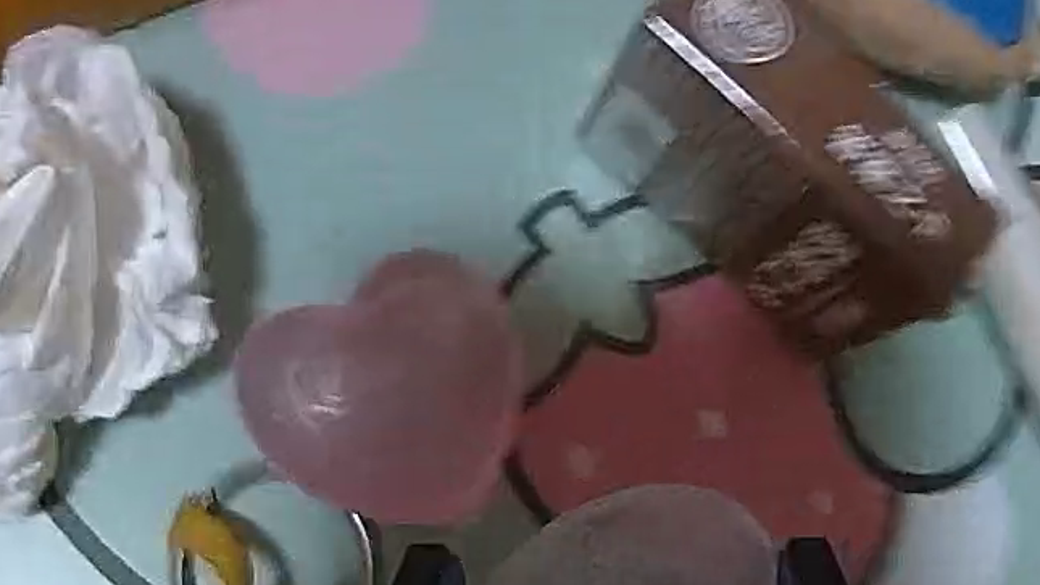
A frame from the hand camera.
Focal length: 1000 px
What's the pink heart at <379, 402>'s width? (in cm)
3.9 centimetres
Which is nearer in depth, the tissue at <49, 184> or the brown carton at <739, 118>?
the tissue
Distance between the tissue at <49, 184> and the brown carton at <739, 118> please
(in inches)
3.5 inches
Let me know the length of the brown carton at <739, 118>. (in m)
0.057 metres
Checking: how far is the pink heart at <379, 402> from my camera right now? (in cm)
13.0 centimetres
